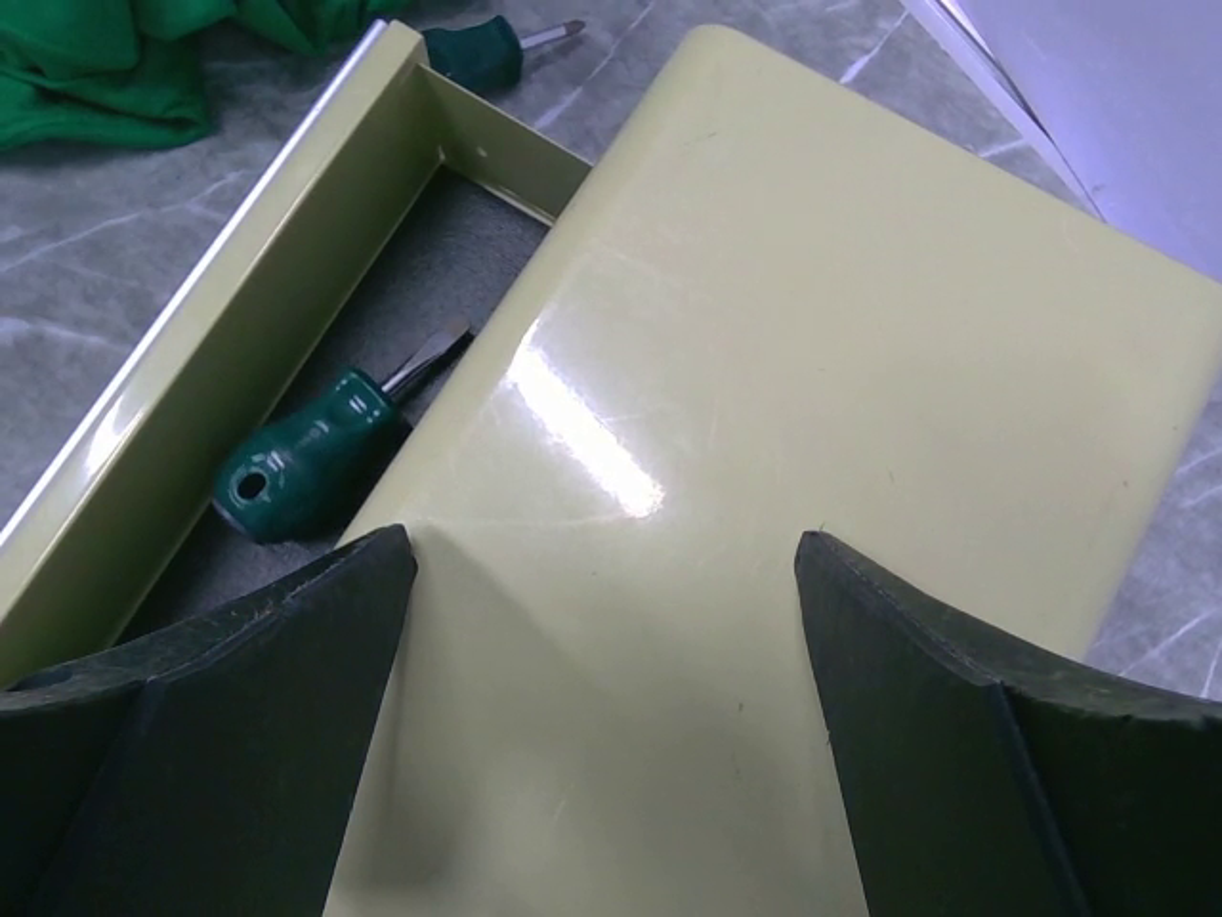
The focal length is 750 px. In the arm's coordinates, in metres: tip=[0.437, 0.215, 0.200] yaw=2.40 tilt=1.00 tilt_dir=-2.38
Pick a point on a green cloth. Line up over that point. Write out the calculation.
Green cloth: at (100, 71)
Where the gripper would land: (598, 547)
Error right in the picture ~ -0.204 m
Error up in the picture ~ 0.197 m
Picture right, in the arm's axes = (cos(yaw), sin(yaw)) = (cos(2.40), sin(2.40)) = (-0.737, 0.675)
Picture up, in the arm's axes = (-sin(yaw), cos(yaw)) = (-0.675, -0.737)
Move = error right * picture right + error up * picture up = -0.204 * (-0.737, 0.675) + 0.197 * (-0.675, -0.737) = (0.017, -0.283) m
Target = tip + move = (0.437, 0.215) + (0.017, -0.283) = (0.454, -0.068) m
Length of the move = sqrt(0.017**2 + (-0.283)**2) = 0.284 m
Lined up before the move (within 0.02 m)? 0.284 >= 0.02, so no
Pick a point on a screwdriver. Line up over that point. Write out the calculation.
Screwdriver: at (281, 486)
Where the gripper would land: (598, 547)
Error right in the picture ~ -0.089 m
Error up in the picture ~ 0.017 m
Picture right, in the arm's axes = (cos(yaw), sin(yaw)) = (cos(2.40), sin(2.40)) = (-0.737, 0.675)
Picture up, in the arm's axes = (-sin(yaw), cos(yaw)) = (-0.675, -0.737)
Move = error right * picture right + error up * picture up = -0.089 * (-0.737, 0.675) + 0.017 * (-0.675, -0.737) = (0.054, -0.073) m
Target = tip + move = (0.437, 0.215) + (0.054, -0.073) = (0.491, 0.142) m
Length of the move = sqrt(0.054**2 + (-0.073)**2) = 0.091 m
Lined up before the move (within 0.02 m)? 0.091 >= 0.02, so no
